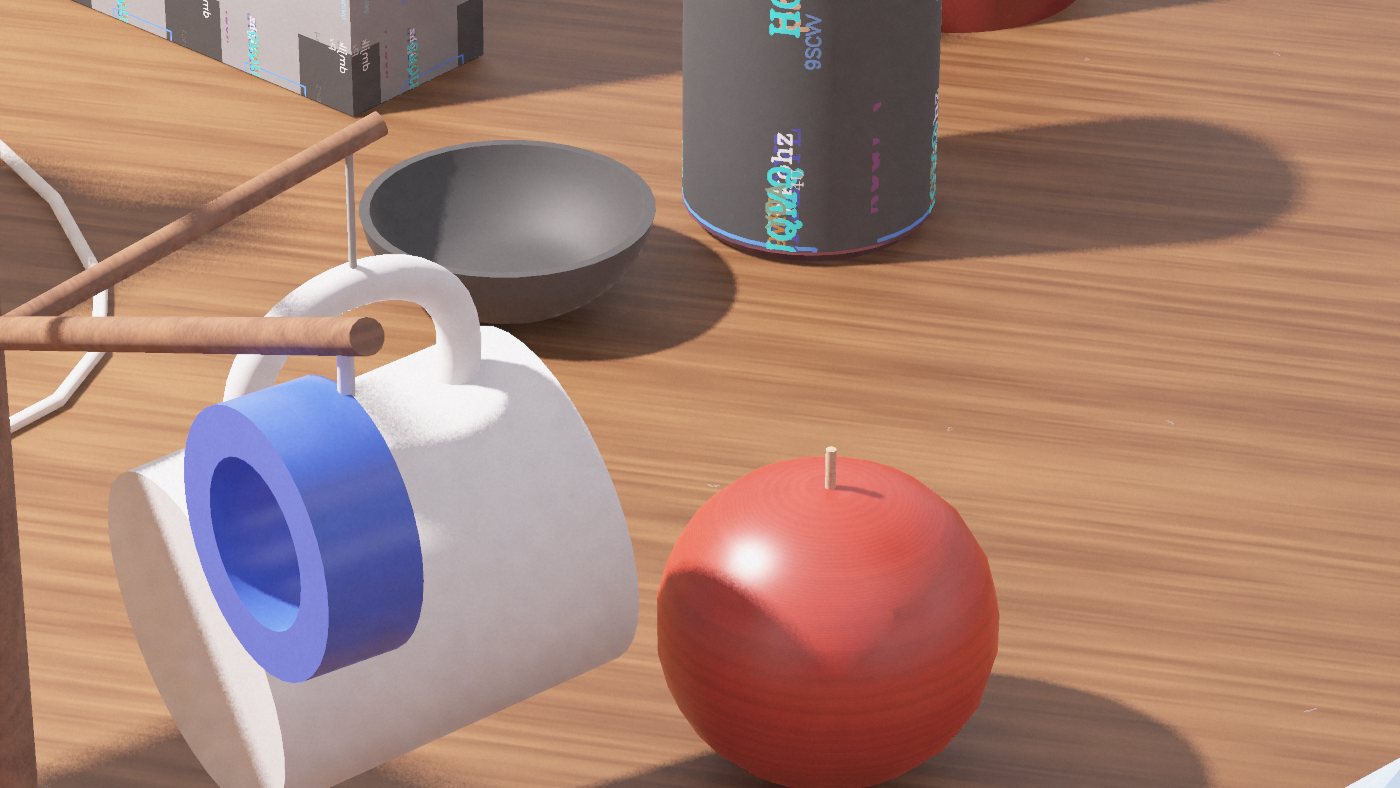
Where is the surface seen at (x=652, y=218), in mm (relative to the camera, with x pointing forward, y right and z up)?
(1327, -13, 49)

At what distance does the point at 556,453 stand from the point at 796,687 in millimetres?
89

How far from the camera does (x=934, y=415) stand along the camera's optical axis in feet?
4.221

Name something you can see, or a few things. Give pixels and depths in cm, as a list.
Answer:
- mug [484, 542]: 103.4 cm

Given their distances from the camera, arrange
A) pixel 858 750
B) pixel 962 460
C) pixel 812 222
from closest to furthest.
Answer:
pixel 858 750
pixel 962 460
pixel 812 222

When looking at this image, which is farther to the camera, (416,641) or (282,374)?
(282,374)

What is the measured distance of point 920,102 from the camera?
4.433ft

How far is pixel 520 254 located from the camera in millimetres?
1357

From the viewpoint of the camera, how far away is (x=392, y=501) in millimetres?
814

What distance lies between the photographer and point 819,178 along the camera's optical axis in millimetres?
1345

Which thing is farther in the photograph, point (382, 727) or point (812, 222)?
point (812, 222)

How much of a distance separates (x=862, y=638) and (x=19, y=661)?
19.7cm

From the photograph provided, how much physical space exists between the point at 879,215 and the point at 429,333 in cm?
13.5

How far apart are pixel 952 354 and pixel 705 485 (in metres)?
0.099

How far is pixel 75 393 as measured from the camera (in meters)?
1.294

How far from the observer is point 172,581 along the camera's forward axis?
1046mm

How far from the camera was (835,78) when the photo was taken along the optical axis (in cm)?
133.0

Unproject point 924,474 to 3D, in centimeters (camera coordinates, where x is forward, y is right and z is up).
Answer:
(125.9, 6.0, -2.1)
